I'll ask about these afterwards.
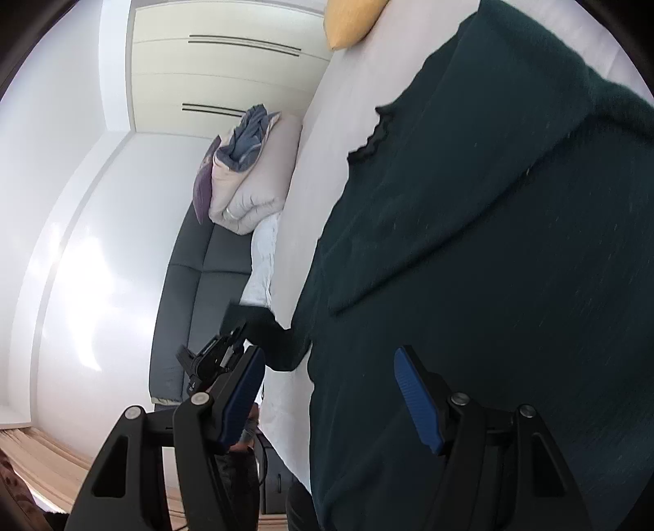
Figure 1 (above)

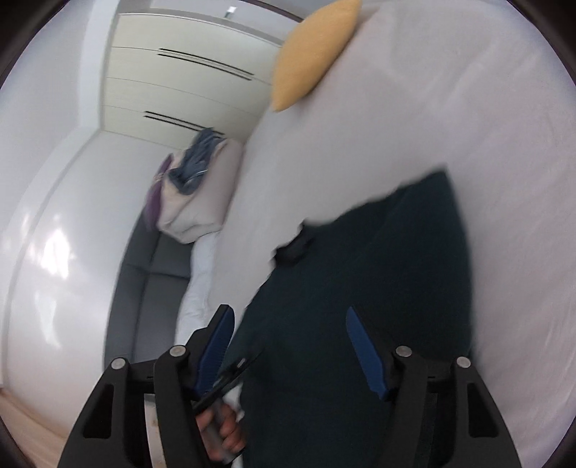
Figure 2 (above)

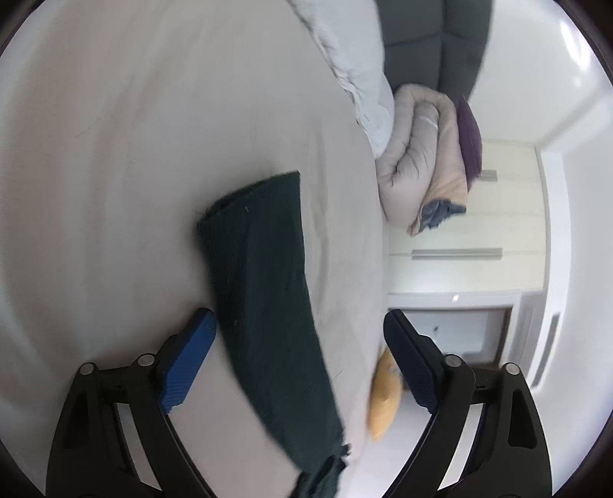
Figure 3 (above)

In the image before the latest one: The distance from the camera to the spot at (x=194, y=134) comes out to 2.2 metres.
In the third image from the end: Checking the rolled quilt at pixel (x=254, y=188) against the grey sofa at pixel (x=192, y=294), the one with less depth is the rolled quilt.
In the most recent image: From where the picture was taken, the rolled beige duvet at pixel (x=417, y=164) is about 0.9 metres away.
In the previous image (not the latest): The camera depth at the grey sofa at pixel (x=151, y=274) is 1.4 metres.
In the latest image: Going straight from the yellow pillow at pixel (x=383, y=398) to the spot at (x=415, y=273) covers 1.8 metres.
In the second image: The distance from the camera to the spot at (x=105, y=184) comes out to 1.7 metres.
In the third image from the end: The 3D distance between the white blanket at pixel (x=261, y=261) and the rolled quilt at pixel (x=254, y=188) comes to 0.4 metres.
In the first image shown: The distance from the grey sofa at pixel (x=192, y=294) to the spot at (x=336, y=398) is 1.5 metres.
